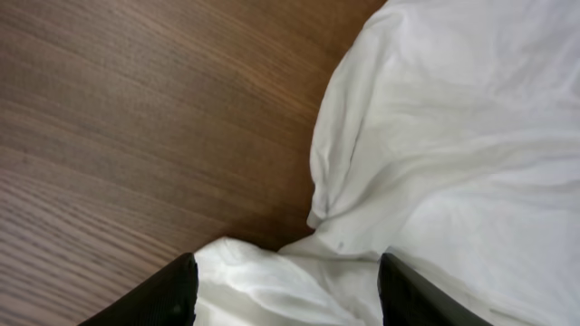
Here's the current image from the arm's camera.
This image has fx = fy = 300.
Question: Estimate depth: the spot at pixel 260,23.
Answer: 195 millimetres

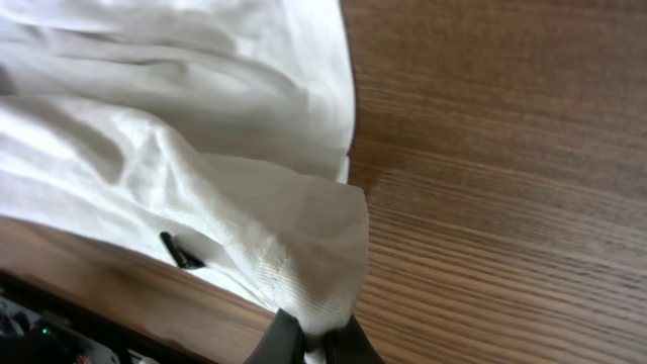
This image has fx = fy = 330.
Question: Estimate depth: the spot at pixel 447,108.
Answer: 144 millimetres

